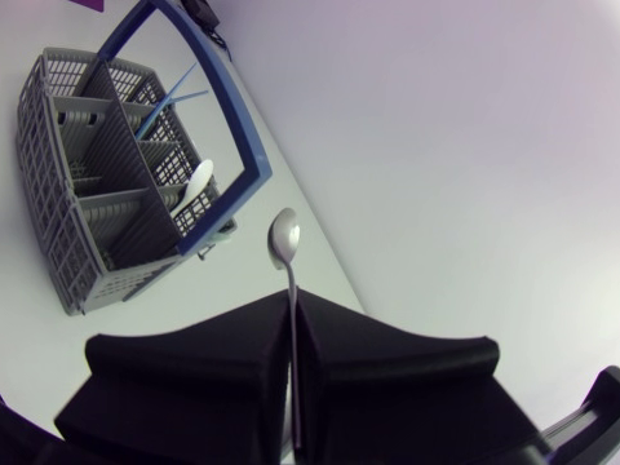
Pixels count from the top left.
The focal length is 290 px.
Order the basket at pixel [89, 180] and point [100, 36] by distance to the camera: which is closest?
Pretty sure it's the basket at pixel [89, 180].
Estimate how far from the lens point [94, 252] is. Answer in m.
Depth: 0.137 metres.
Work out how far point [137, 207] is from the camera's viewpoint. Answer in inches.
The depth is 8.2 inches.
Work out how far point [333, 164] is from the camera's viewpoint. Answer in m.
Maybe 0.782 metres.
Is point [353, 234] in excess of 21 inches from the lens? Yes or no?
Yes
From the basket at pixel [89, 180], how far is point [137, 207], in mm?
approx 68 millimetres
